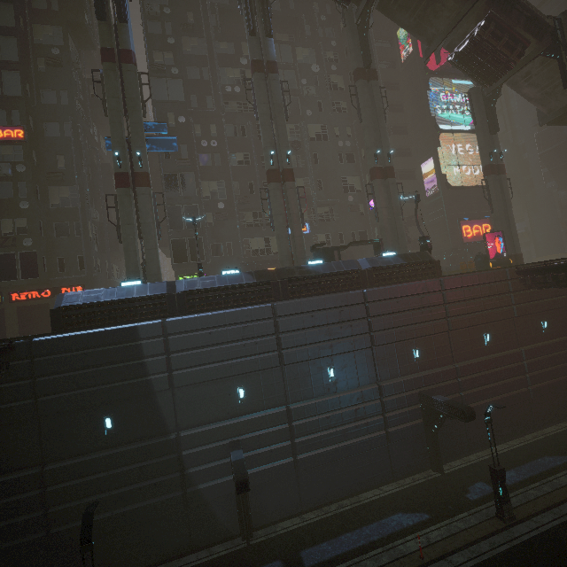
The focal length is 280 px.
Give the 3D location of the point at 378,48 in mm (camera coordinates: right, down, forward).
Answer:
(12367, -30543, 36812)

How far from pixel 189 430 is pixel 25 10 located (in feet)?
125

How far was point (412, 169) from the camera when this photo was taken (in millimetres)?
36781

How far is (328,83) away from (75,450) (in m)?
38.0

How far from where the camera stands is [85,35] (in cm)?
2753

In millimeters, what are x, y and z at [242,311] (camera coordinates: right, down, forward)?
(-2336, 1583, 16078)

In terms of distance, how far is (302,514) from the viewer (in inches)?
627

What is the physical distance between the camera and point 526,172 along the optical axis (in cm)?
5288

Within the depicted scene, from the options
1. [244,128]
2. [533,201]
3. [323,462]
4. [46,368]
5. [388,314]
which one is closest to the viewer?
[46,368]

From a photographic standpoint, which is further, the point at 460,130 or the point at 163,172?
the point at 460,130

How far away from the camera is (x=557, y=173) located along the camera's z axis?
154 ft

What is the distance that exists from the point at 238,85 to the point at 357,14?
12.3 m

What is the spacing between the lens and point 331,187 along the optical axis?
3084 centimetres

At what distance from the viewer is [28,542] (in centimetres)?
1277

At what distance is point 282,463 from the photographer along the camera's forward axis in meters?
15.8

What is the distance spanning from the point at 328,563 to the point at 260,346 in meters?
10.2

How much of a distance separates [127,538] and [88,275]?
19206 millimetres

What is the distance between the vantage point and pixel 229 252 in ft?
90.5

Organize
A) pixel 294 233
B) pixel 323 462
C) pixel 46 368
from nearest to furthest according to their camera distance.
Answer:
pixel 46 368 < pixel 323 462 < pixel 294 233

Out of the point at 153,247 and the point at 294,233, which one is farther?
the point at 294,233

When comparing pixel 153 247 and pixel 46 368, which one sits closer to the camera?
pixel 46 368

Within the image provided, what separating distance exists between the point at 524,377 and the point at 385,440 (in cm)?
1195

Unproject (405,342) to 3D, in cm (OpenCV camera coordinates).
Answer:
(804, 389, 1872)
